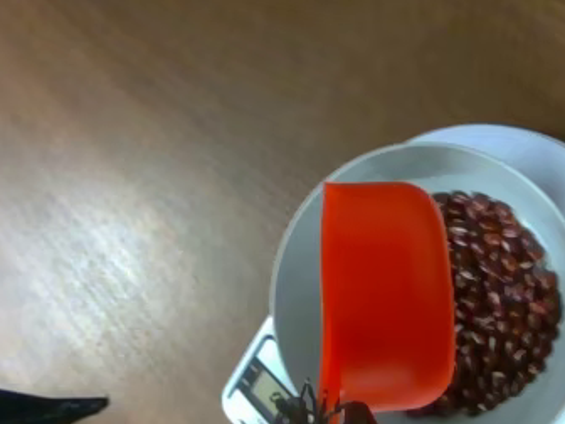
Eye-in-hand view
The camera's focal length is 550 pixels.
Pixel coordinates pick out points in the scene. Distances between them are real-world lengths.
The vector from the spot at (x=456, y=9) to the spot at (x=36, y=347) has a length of 38.2 cm.
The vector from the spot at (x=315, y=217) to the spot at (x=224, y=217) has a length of 13.6 cm.
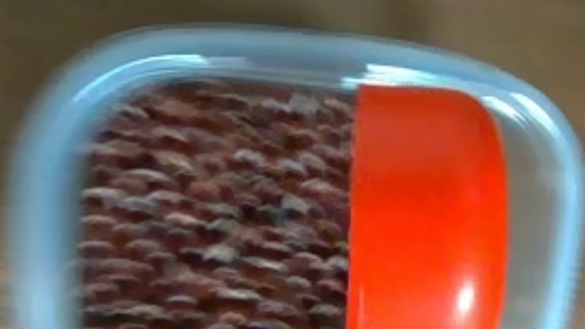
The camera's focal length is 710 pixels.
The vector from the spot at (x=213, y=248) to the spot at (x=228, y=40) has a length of 6.0 cm.
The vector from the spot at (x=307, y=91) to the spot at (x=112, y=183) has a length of 6.2 cm.
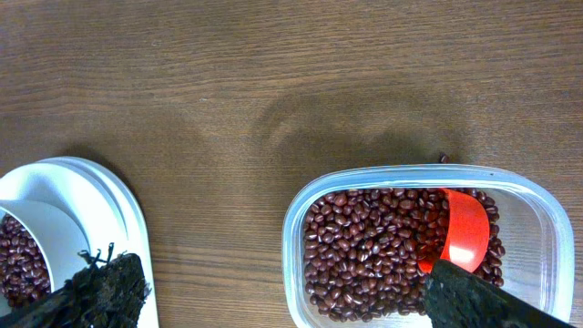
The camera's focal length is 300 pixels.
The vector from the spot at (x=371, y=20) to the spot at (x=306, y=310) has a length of 22.2 cm.
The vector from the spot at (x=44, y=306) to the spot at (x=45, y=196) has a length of 24.8 cm.
